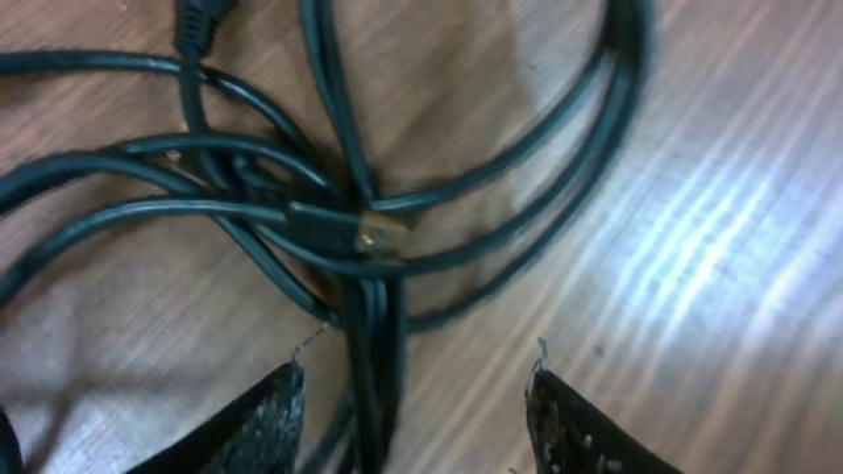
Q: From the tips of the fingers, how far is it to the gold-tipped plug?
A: 4.0 centimeters
